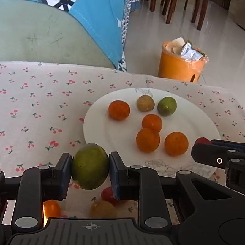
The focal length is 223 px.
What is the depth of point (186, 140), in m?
0.273
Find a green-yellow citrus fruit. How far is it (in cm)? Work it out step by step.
Position in the image: (90, 166)
Opposite edges: (75, 181), (105, 152)
Size in the image = sqrt((105 - 75)^2 + (181 - 152)^2) = 42 px
True size ≈ 2.7 cm
Distance from the camera = focal length * true size / size in the image = 223 * 2.7 / 42 = 14.3 cm
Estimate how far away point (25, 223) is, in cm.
6.1
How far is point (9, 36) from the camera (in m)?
0.424
